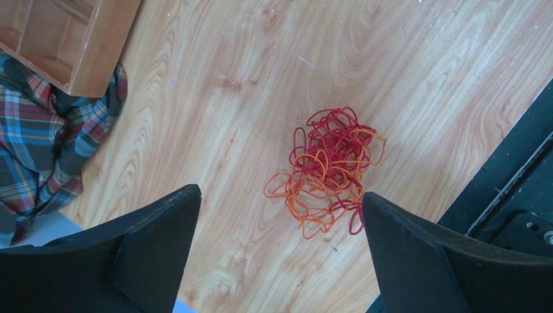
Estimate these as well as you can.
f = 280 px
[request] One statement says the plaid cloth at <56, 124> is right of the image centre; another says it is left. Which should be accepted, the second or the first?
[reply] the second
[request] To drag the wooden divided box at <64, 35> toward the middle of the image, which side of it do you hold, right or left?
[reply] right
